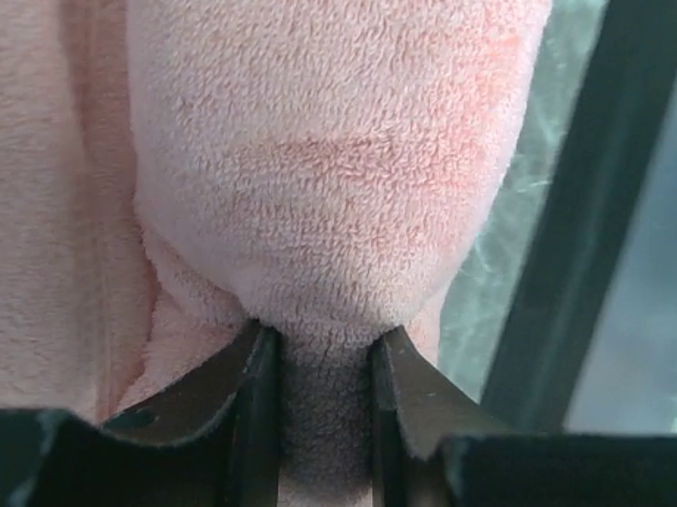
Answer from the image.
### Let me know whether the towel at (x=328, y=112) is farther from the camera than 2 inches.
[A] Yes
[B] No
[A]

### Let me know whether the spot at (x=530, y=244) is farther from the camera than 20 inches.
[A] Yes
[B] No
[B]

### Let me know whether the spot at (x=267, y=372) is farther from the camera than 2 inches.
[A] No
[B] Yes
[B]

